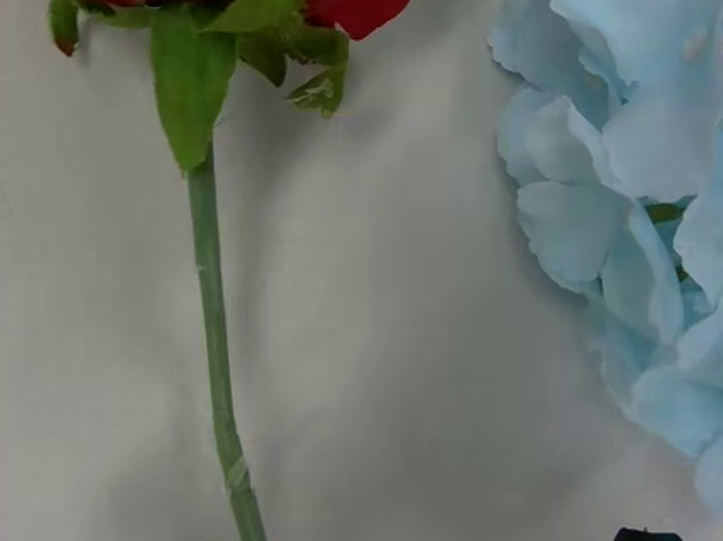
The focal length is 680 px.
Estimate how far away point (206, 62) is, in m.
0.121
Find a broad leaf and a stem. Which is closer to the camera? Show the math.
Broad leaf: at (191, 78), depth: about 12.1 cm
Stem: at (203, 186), depth: about 15.3 cm
Depths: 12.1 < 15.3
Closer to the camera: broad leaf
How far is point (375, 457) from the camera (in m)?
0.165
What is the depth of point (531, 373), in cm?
17.6
